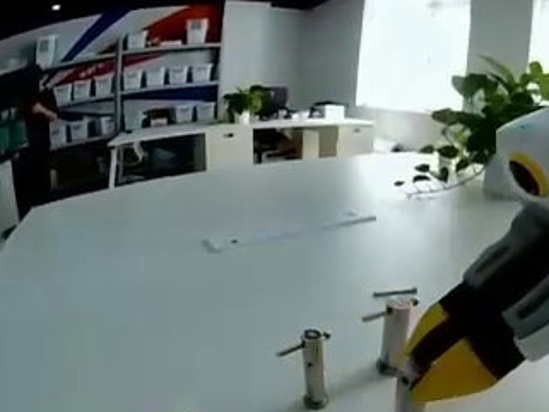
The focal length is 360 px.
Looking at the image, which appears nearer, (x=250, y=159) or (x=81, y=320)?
(x=81, y=320)

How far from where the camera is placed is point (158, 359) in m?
0.296

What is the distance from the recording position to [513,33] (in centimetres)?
219.7

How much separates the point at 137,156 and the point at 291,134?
77.45 inches

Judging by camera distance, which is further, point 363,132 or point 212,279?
point 363,132

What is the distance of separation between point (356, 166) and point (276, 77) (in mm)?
5043

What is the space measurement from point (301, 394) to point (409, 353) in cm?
10.0

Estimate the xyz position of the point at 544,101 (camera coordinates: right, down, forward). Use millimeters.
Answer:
(610, -281, 662)

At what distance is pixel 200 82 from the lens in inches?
208.05

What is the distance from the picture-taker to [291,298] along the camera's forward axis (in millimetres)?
385

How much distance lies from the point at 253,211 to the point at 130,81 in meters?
5.051

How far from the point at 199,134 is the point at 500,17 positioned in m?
2.683

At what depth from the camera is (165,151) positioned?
4.542 meters

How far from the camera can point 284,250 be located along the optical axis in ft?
1.660

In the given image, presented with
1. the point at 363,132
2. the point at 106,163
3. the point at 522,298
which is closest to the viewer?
the point at 522,298

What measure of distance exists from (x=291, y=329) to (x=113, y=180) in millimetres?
3003

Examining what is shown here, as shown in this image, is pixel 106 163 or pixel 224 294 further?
pixel 106 163

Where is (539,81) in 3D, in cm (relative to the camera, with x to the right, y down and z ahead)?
(59.3, -33.1, 65.9)

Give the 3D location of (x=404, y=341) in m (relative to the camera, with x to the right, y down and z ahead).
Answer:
(0.095, 0.102, 0.246)

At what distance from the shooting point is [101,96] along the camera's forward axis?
4.780 metres

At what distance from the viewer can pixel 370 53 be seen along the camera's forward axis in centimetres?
435.1

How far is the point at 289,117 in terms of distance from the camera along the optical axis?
405.8 cm

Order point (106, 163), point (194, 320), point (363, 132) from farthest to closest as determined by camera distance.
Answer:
point (106, 163)
point (363, 132)
point (194, 320)
